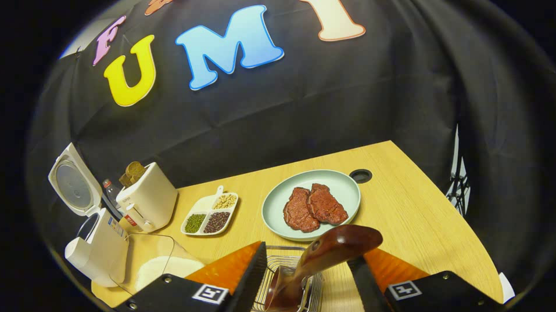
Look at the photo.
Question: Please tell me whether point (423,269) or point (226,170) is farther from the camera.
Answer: point (226,170)

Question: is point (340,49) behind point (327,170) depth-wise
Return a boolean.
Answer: True

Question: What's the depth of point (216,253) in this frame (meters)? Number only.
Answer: 0.328

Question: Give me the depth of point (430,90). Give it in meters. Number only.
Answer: 0.408

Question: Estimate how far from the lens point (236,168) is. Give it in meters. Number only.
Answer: 0.717

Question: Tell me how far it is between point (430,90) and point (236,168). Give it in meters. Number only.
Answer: 0.767

